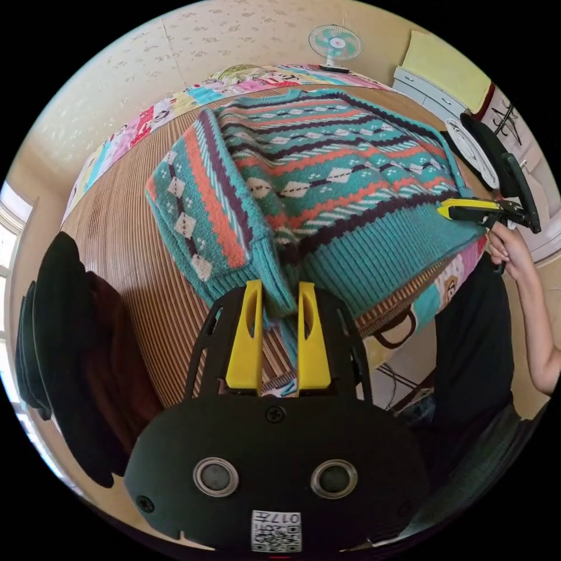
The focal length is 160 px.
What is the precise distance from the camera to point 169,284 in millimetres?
221

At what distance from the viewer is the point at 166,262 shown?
0.758ft

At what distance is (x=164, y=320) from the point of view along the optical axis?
21.1cm

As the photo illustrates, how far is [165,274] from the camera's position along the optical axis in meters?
0.225

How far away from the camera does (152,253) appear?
235 millimetres

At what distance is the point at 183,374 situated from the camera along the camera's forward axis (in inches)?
7.58

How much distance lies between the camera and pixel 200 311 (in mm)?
208

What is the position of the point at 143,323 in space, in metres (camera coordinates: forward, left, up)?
(0.215, 0.237, -0.062)

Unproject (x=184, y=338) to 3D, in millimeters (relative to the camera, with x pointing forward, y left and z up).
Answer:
(204, 141, -73)

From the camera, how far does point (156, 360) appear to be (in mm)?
201

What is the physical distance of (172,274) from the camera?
0.224 metres
